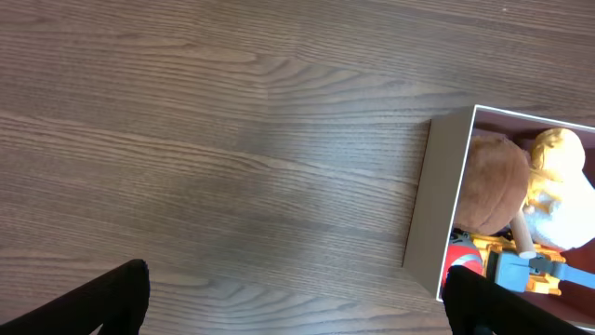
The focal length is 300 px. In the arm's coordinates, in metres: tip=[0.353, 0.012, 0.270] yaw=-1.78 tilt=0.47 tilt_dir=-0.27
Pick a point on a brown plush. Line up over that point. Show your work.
Brown plush: at (495, 185)
Spot straight below the gripper: (291, 197)
Offset right in the image ≈ 0.201 m
Offset up in the image ≈ 0.020 m
Image right, in the arm's axes = (cos(yaw), sin(yaw)) = (cos(-1.78), sin(-1.78)) = (-0.208, -0.978)
Image up, in the arm's axes = (-sin(yaw), cos(yaw)) = (0.978, -0.208)
Move = offset right * image right + offset up * image up = 0.201 * (-0.208, -0.978) + 0.020 * (0.978, -0.208) = (-0.022, -0.201) m
New position = tip + move = (0.353, 0.012) + (-0.022, -0.201) = (0.331, -0.189) m
Distance to move = sqrt((-0.022)^2 + (-0.201)^2) = 0.202 m
Lined up before moving (within 0.02 m)? 0.202 >= 0.02, so no
